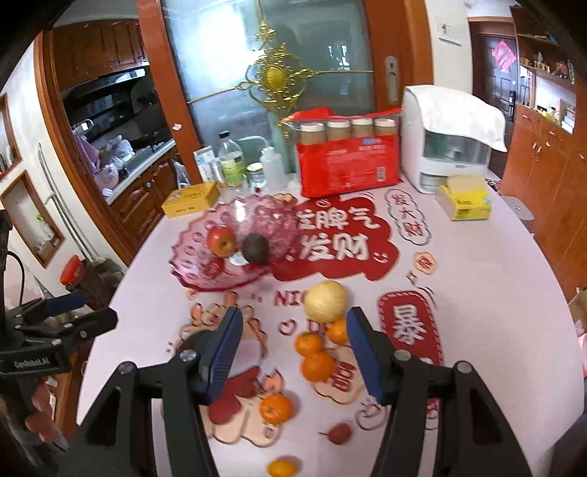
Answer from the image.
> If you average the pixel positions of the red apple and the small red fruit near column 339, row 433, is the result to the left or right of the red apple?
right
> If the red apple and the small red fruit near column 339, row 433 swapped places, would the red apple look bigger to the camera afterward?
yes
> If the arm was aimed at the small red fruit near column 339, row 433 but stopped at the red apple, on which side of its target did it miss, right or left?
left
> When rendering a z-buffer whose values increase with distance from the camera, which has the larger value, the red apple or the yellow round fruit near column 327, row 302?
the red apple
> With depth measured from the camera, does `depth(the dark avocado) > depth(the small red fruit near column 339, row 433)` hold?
yes
